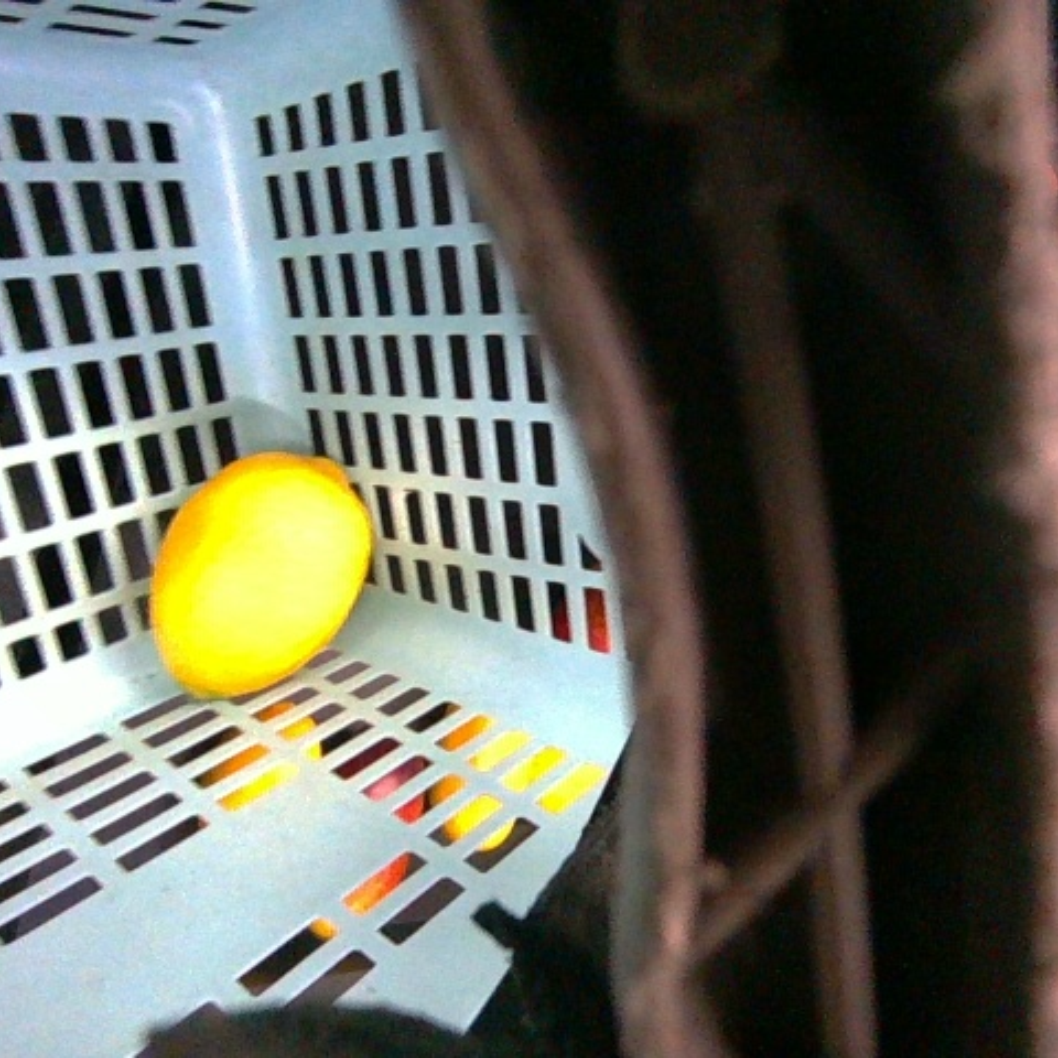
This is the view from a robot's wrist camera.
**What's the minimum gripper opening that fits around the lemon seen at (265, 552)? Use metres.**
0.074

**From this vantage point, how far off is the lemon seen at (265, 552)? Use metres.**
0.266

**Estimate, in the real 3D scene, the distance from the basket seen at (197, 241) to the lemon seen at (265, 552). Use metres.**
0.107

